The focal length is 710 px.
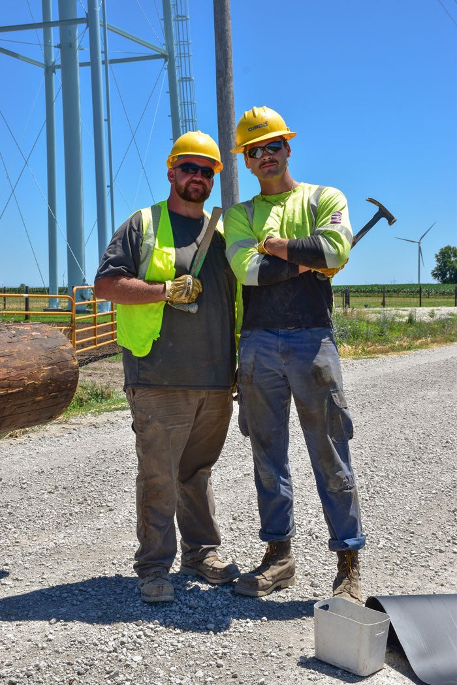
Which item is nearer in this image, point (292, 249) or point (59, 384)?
point (292, 249)

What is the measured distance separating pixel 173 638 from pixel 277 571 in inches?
29.4

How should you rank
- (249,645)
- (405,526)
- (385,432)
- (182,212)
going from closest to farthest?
1. (249,645)
2. (182,212)
3. (405,526)
4. (385,432)

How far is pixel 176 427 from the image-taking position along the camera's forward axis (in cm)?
371

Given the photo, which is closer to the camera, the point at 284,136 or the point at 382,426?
the point at 284,136

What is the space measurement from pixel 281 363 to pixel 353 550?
3.33ft

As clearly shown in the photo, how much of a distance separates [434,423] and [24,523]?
181 inches

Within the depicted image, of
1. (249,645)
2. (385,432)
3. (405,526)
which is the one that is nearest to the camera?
(249,645)

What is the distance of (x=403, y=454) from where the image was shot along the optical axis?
6551mm

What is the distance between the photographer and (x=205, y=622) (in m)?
3.47

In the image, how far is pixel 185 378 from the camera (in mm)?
3686

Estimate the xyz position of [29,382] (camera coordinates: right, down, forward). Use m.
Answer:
(-1.11, 0.22, 3.92)

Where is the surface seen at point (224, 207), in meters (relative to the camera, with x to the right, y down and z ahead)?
(-0.04, -1.42, 7.41)

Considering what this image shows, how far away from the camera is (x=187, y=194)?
3750 millimetres

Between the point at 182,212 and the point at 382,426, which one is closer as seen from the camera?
the point at 182,212

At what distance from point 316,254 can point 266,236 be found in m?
0.30

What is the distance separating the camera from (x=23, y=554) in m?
4.43

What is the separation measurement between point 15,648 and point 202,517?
124 centimetres

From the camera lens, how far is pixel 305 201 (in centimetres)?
368

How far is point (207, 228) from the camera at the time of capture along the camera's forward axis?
3740 millimetres

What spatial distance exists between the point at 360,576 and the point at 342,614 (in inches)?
30.2

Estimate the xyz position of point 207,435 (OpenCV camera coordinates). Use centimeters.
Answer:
(-12, 52, 396)

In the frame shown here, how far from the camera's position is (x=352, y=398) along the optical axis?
9031 millimetres
